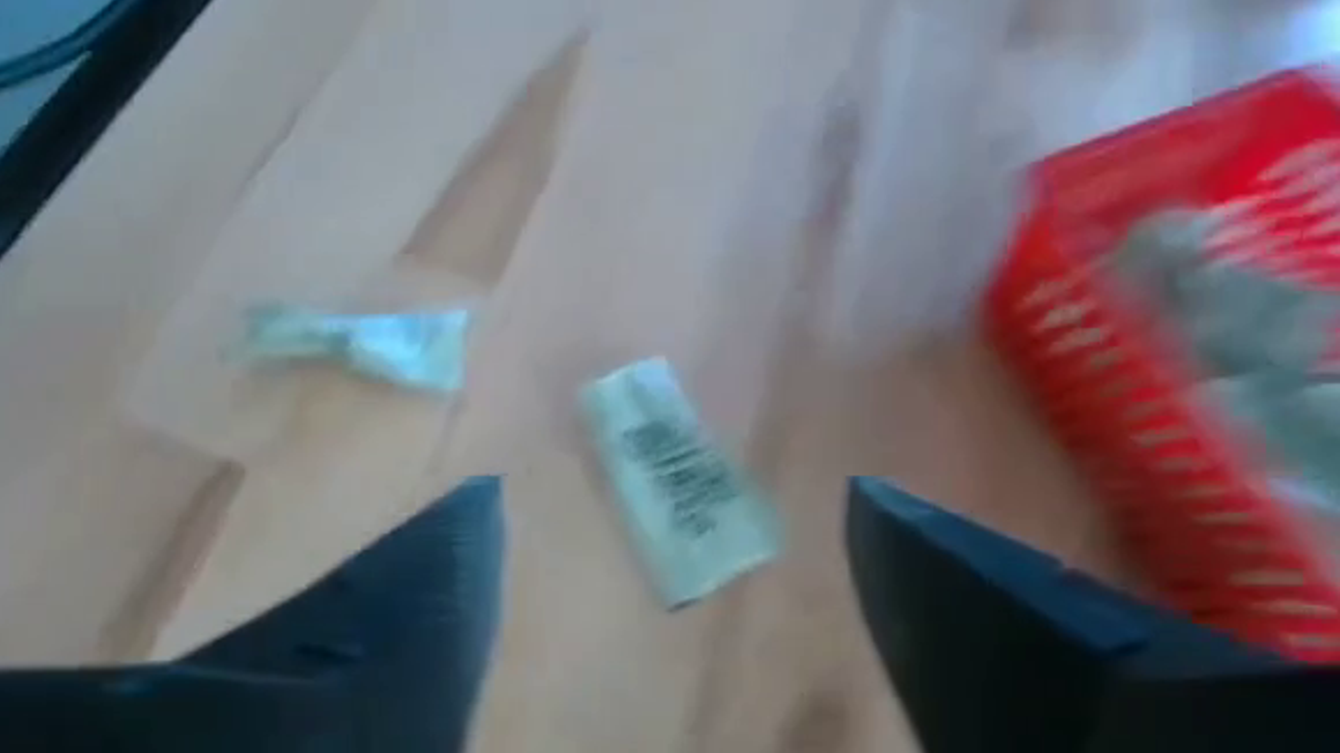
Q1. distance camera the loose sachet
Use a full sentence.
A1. The range from the camera to the loose sachet is 0.198 m.

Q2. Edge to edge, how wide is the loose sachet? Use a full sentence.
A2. Measured across, the loose sachet comes to 0.032 m.

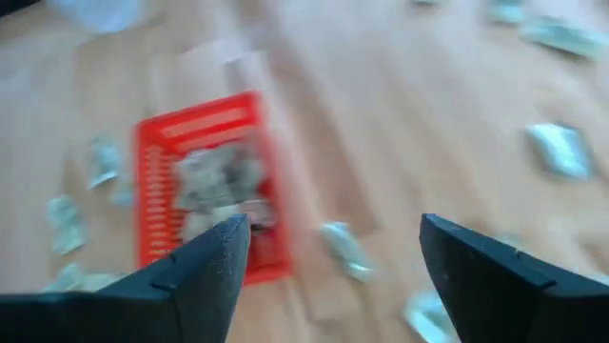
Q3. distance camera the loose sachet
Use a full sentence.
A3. The range from the camera to the loose sachet is 0.259 m.

